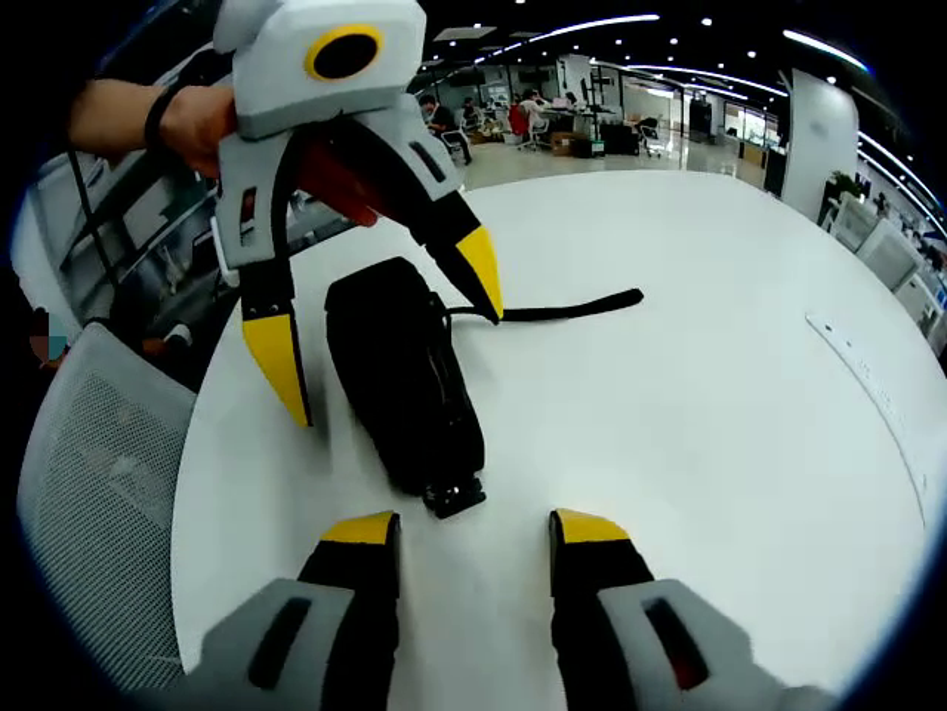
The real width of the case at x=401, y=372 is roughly 4.4 cm.
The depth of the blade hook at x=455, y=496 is 12.7 cm.
